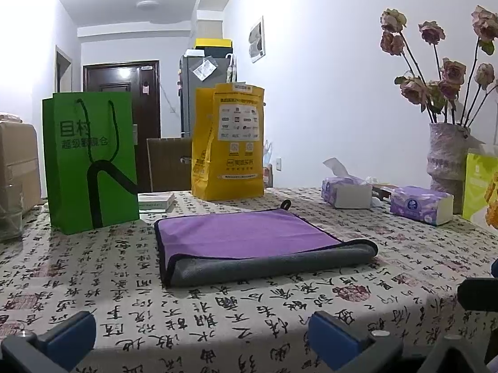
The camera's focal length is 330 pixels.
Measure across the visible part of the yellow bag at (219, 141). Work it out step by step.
Actual size ≈ 19.1 cm
Opposite edges: (193, 141), (262, 142)
Size in the image = √((262 − 193)² + (142 − 141)²) = 69 px
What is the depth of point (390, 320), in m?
0.303
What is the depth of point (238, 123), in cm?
81.3
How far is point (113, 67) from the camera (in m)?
4.523
